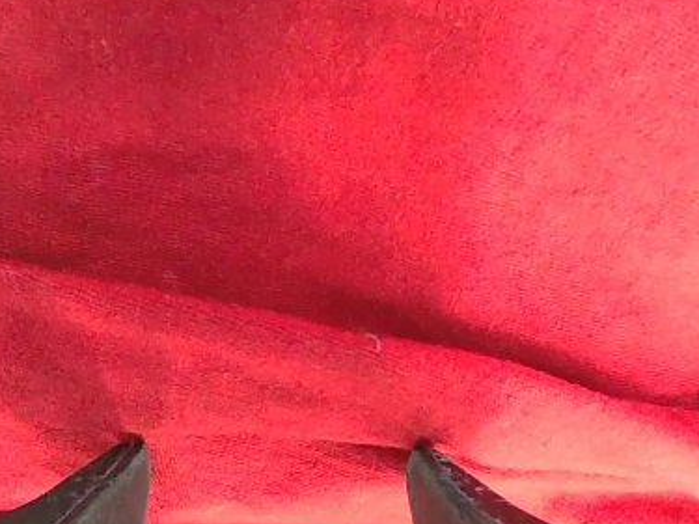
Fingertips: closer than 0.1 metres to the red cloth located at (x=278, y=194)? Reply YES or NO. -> YES
